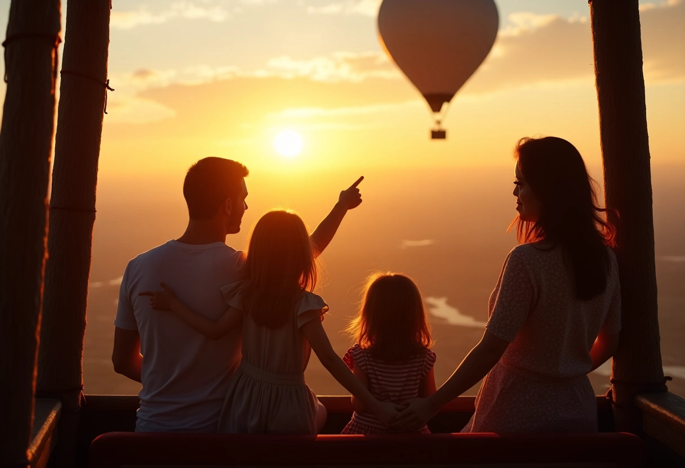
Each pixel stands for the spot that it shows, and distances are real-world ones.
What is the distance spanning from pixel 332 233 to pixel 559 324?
37.8 inches

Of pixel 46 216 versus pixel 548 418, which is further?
pixel 548 418

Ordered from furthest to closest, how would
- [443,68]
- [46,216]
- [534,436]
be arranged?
1. [443,68]
2. [534,436]
3. [46,216]

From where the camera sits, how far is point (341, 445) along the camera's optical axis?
1.96 m

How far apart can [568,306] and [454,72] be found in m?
1.92

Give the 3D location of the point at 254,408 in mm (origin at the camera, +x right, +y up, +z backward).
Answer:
(-285, -569, -2195)

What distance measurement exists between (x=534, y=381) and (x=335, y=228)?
3.22ft

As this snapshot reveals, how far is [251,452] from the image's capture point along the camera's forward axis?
1957 mm

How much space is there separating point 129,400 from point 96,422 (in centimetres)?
16

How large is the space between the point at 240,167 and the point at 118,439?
101 centimetres

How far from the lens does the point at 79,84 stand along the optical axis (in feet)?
9.08

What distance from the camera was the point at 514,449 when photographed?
6.55ft

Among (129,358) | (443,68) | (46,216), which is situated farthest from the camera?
(443,68)

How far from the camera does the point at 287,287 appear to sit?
7.17ft

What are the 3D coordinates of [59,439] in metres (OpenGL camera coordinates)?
(-1.14, -0.83, -2.71)

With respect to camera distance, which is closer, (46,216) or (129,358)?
(46,216)

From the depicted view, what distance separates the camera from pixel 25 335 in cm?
160

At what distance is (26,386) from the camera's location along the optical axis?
162cm

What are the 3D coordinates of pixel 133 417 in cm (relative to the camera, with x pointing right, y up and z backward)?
(-90, -79, -291)

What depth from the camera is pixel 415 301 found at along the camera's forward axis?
2.40m

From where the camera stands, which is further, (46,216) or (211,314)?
(211,314)

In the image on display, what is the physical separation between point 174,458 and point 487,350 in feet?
3.30

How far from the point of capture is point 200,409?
2281mm
